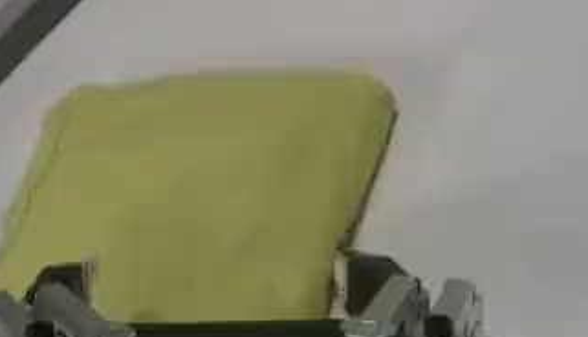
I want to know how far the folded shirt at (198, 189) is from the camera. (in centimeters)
30.0 cm.

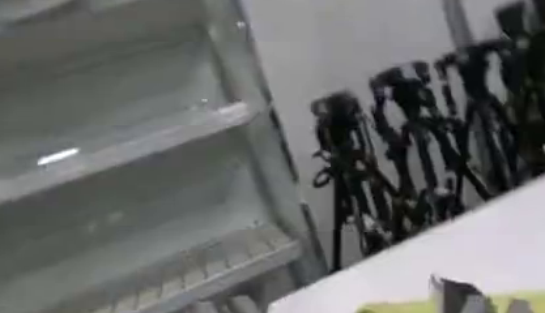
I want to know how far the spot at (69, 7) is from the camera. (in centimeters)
102.8 cm.

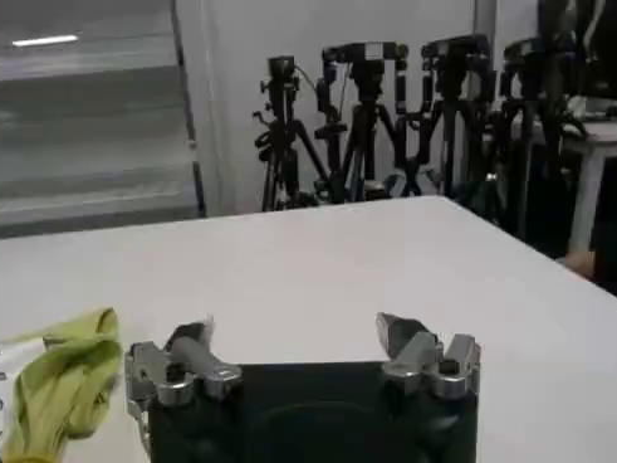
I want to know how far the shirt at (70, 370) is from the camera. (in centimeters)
32.3 cm.

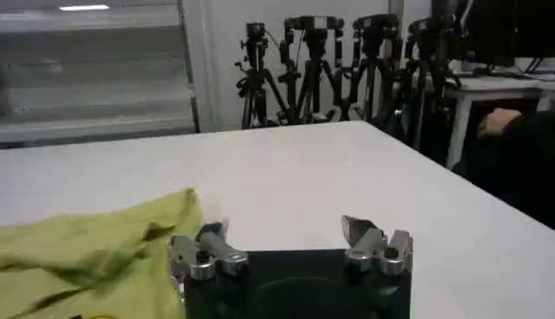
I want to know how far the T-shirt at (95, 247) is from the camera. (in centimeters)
28.2 cm.

